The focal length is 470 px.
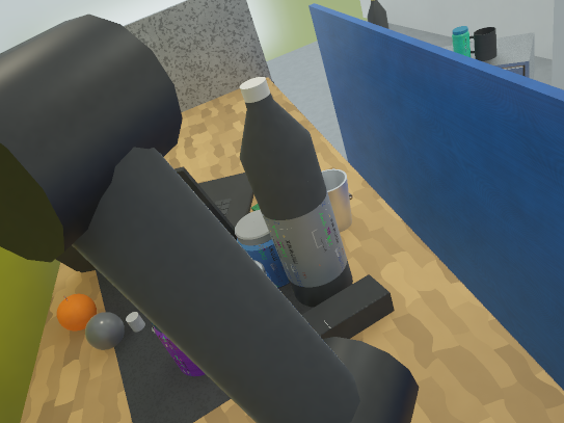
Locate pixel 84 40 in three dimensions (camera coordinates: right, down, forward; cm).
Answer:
(-9.8, -8.5, 23.4)

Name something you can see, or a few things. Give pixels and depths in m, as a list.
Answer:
- bottle [292, 196]: 0.543 m
- ball [104, 331]: 0.671 m

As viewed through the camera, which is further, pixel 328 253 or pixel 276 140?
pixel 328 253

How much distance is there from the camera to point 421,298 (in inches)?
23.80

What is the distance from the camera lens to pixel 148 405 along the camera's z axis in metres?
0.592

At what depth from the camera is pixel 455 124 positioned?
0.882 metres

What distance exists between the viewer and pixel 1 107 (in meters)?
0.191

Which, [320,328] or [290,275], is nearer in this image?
[320,328]

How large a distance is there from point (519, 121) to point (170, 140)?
593mm

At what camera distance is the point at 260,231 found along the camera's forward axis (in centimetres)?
65.4

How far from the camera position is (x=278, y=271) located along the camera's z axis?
0.679 metres

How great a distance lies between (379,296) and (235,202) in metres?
0.426

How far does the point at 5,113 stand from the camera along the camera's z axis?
0.627 ft

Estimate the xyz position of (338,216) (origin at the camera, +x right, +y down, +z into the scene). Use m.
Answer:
(0.089, 0.009, 0.747)

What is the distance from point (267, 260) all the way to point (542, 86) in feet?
1.436

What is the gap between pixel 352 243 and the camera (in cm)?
73.5

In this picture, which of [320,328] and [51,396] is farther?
[51,396]

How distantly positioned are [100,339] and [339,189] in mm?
419
